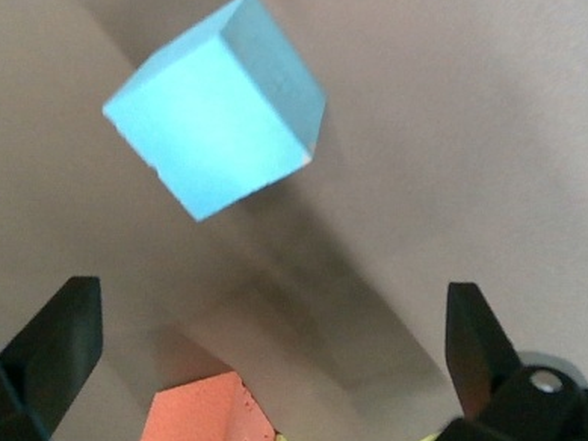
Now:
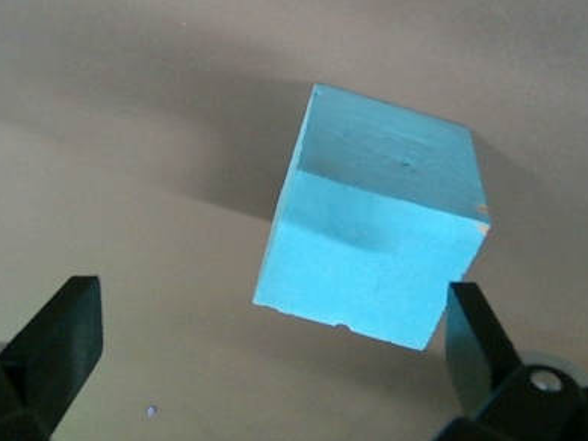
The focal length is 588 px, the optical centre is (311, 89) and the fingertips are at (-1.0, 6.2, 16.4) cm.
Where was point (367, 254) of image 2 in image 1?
[219, 127]
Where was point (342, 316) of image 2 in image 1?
[162, 161]
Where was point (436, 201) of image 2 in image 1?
[288, 122]
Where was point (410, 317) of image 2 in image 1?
[208, 192]
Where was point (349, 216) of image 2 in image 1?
[228, 92]
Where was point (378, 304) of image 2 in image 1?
[194, 168]
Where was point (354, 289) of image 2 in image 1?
[188, 146]
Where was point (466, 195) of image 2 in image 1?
[306, 133]
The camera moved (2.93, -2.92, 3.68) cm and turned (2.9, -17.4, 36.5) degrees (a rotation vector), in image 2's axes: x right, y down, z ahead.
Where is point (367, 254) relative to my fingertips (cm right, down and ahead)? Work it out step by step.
Match in image 1: (219, 127)
Lens distortion: small
With the camera's turn undone = (219, 127) rotated by (-2.9, 17.4, -36.5) degrees = (438, 148)
Disparity in y = 148 - 254 = -106 px
Pixels from centre = 148 - 89 = 59 px
Depth = (focal length * move down - pixels from centre * move ahead) / disparity = (588 * (-2.92) - 59 * 3.68) / (-106) = (-1716.96 - 217.12) / (-106) = -1934.08 / (-106) = 18.2 cm
Right of the camera = (x - centre x) * depth / focal length = (367 - 311) * 18.2 / 588 = 1.7 cm
Down from the camera = (y - centre y) * depth / focal length = (254 - 89) * 18.2 / 588 = 5.1 cm
From the fingertips = (right, down, depth) - fingertips = (1.7, 5.1, 18.2) - (-1.0, 6.2, 16.4) = (2.7, -1.1, 1.8) cm
Between the fingers? no
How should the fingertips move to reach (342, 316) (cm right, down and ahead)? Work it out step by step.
Match in image 1: (162, 161)
Lens distortion: small
With the camera's turn undone = (162, 161) rotated by (-2.9, 17.4, -36.5) degrees = (412, 207)
Disparity in y = 207 - 316 = -109 px
Pixels from centre = 207 - 89 = 118 px
Depth = (focal length * move down - pixels from centre * move ahead) / disparity = (588 * (-2.92) - 118 * 3.68) / (-109) = (-1716.96 - 434.24) / (-109) = -2151.2 / (-109) = 19.7 cm
Right of the camera = (x - centre x) * depth / focal length = (342 - 311) * 19.7 / 588 = 1.0 cm
Down from the camera = (y - centre y) * depth / focal length = (316 - 89) * 19.7 / 588 = 7.6 cm
From the fingertips = (right, down, depth) - fingertips = (1.0, 7.6, 19.7) - (-1.0, 6.2, 16.4) = (2.0, 1.4, 3.3) cm
Between the fingers? no
